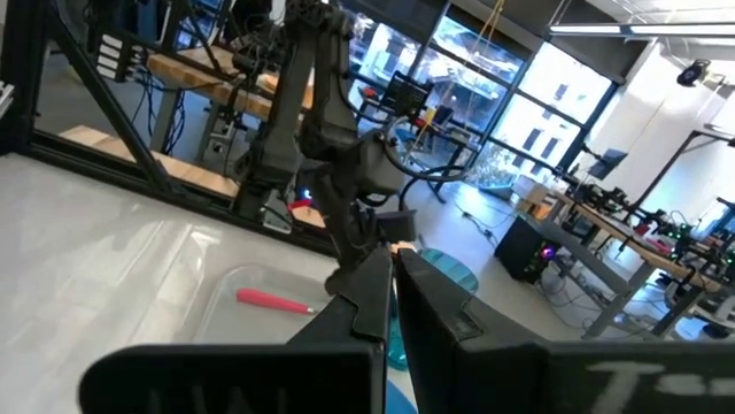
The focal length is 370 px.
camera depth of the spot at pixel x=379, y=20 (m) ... 4.62
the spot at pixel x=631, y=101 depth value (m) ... 4.81
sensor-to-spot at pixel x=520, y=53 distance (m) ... 4.89
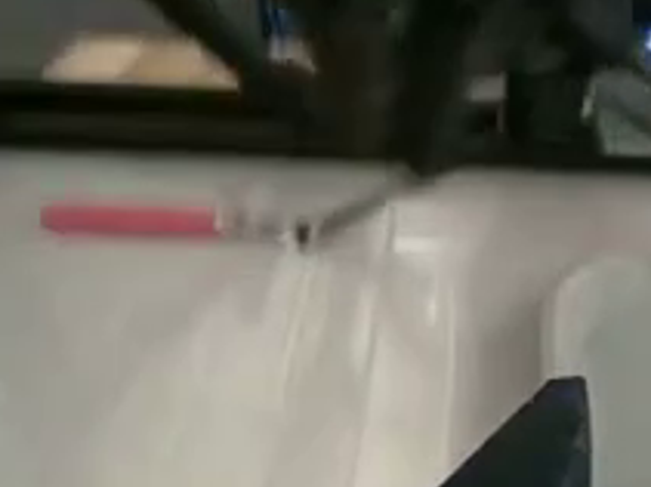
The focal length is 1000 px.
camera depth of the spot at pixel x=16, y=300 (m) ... 0.56
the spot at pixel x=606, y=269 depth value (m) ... 0.51
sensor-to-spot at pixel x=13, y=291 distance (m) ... 0.56
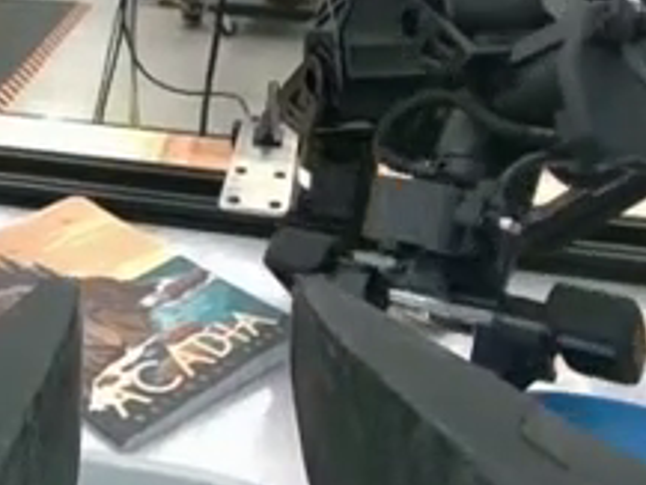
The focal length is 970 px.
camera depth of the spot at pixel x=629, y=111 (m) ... 0.47
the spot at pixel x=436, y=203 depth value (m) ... 0.50
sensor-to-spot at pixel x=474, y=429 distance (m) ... 0.08
